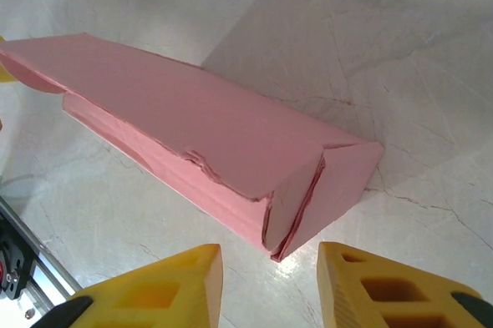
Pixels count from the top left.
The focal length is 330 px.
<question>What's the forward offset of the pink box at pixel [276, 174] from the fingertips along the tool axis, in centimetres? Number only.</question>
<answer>1</answer>
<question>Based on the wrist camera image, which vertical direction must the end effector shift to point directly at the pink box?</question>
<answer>up</answer>
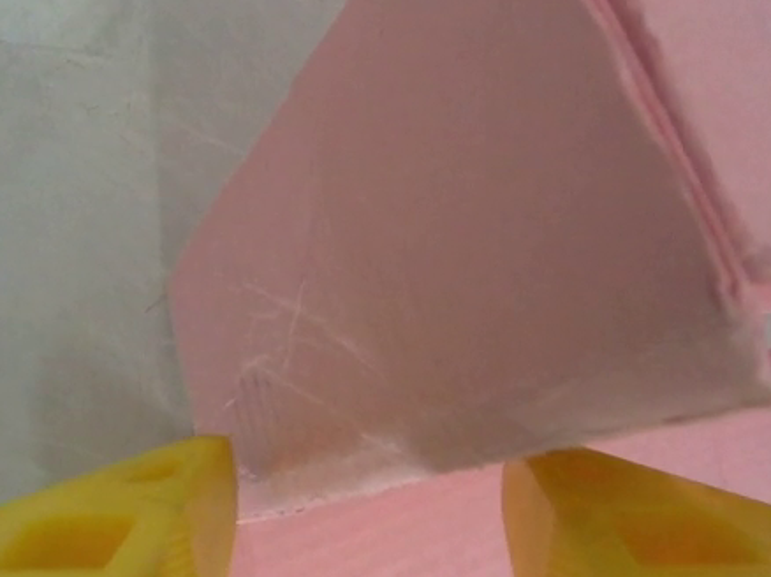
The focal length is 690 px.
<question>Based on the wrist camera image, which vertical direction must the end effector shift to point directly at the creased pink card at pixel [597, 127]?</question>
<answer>up</answer>
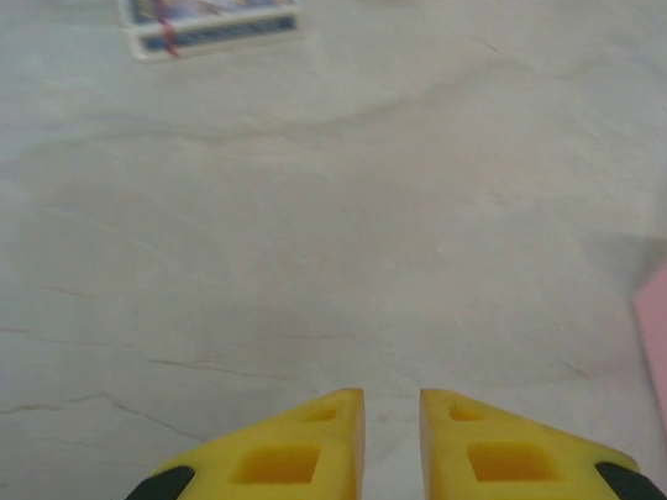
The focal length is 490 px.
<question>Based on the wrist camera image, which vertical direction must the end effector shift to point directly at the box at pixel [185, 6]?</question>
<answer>up</answer>
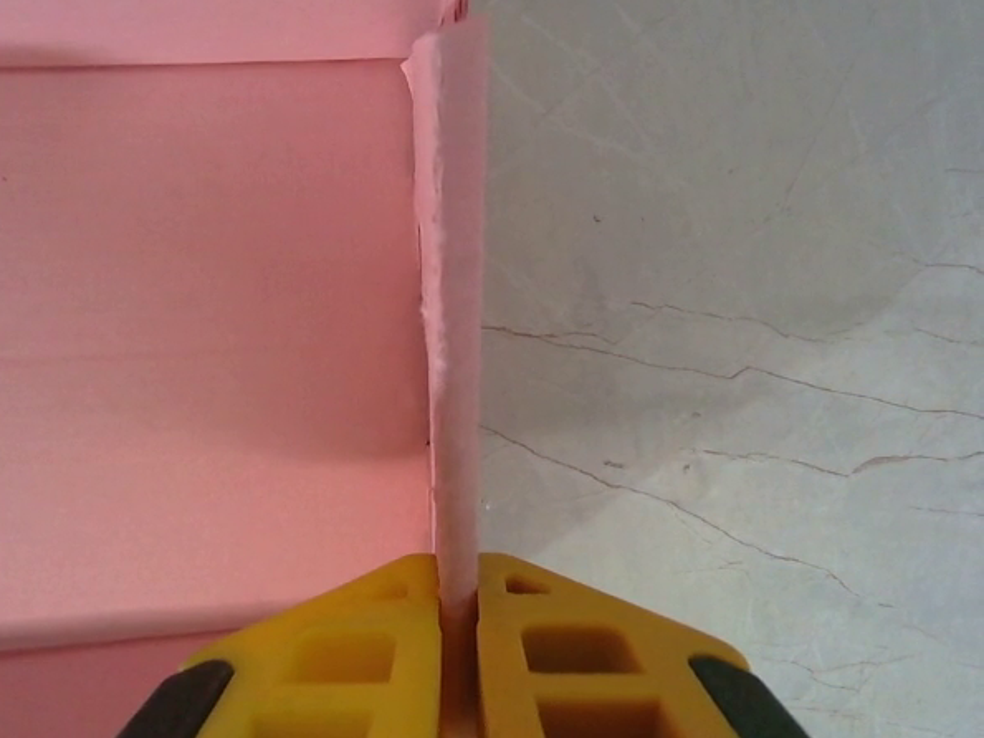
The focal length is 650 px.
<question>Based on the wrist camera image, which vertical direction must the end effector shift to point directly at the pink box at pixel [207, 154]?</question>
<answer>up</answer>
